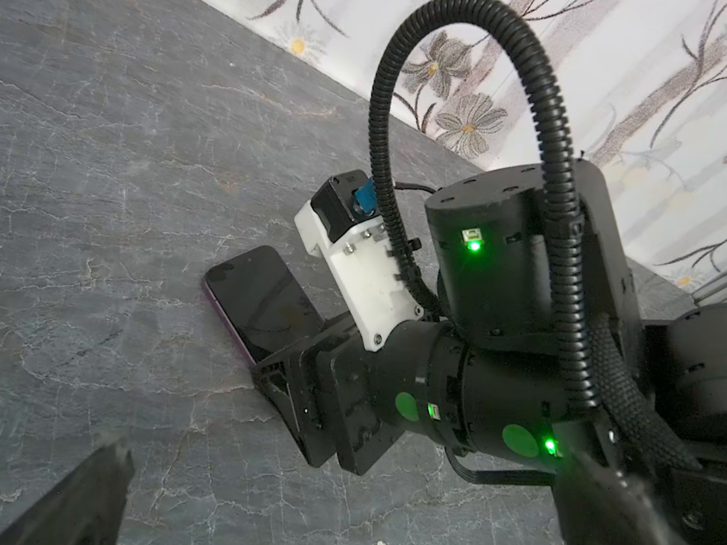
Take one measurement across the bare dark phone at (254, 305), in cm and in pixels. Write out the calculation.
Physical span: about 6.6 cm
Opposite edges: (226, 324), (295, 281)
Apparent span = sqrt((295 - 226)^2 + (324 - 281)^2) = 81 px
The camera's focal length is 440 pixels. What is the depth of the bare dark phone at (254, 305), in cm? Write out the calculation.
Depth = focal length * physical span / apparent span = 440 * 6.6 / 81 = 35.9 cm
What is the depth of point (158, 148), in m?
0.388
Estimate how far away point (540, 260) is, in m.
0.161
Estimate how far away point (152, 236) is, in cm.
33.6
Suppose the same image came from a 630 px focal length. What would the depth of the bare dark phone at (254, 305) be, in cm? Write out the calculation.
Depth = focal length * physical span / apparent span = 630 * 6.6 / 81 = 51.3 cm
